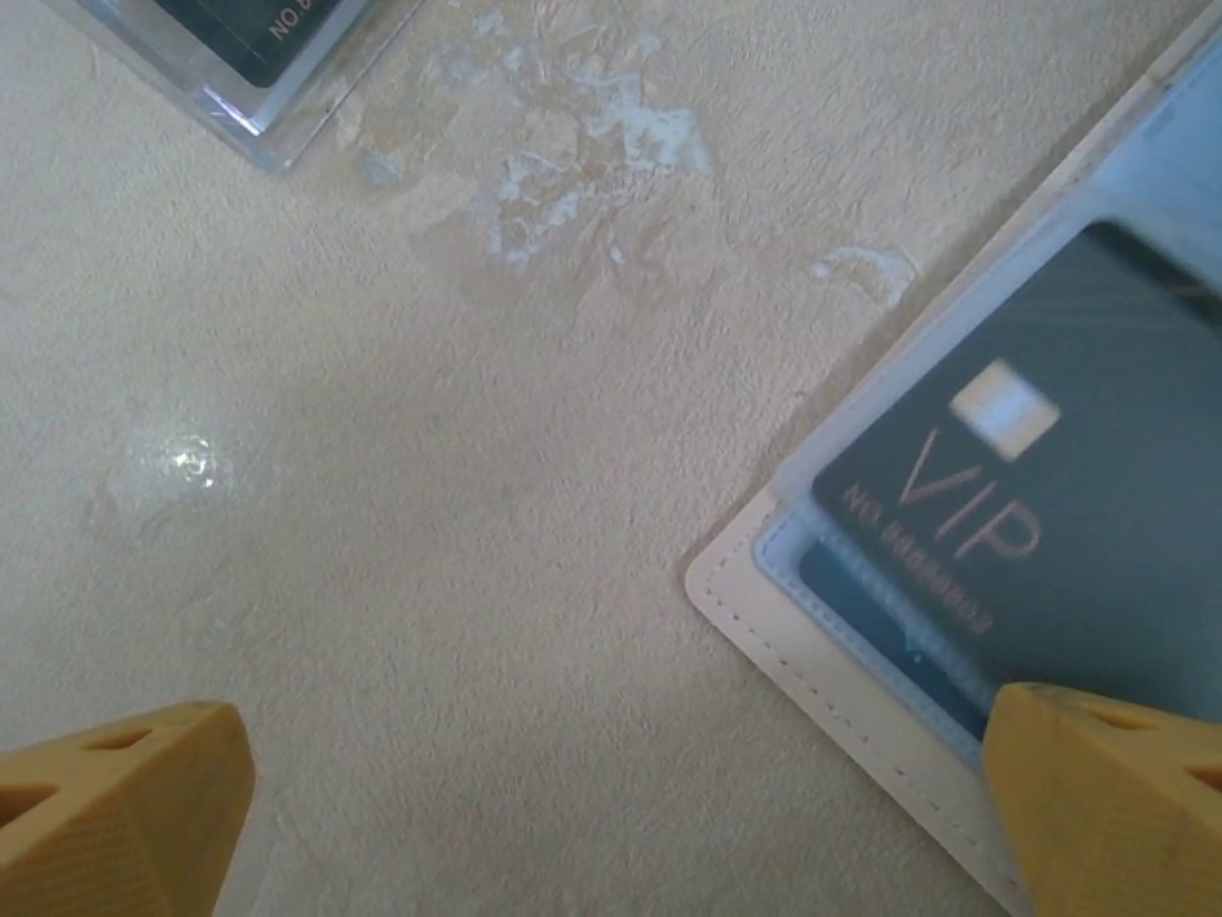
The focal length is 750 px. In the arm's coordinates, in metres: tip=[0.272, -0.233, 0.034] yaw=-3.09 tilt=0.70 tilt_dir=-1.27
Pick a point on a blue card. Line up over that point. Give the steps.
Blue card: at (860, 597)
Going straight down, the gripper lands at: (636, 708)
Gap right in the image ~ 0.033 m
Gap up in the image ~ 0.016 m
Image right, in the arm's axes = (cos(yaw), sin(yaw)) = (cos(-3.09), sin(-3.09)) = (-0.999, -0.052)
Image up, in the arm's axes = (-sin(yaw), cos(yaw)) = (0.052, -0.999)
Move = gap right * image right + gap up * image up = 0.033 * (-0.999, -0.052) + 0.016 * (0.052, -0.999) = (-0.032, -0.018) m
Goal = tip + move = (0.272, -0.233) + (-0.032, -0.018) = (0.240, -0.251) m
Distance to move = sqrt((-0.032)**2 + (-0.018)**2) = 0.037 m
Lined up before the move (within 0.02 m)? 0.037 >= 0.02, so no
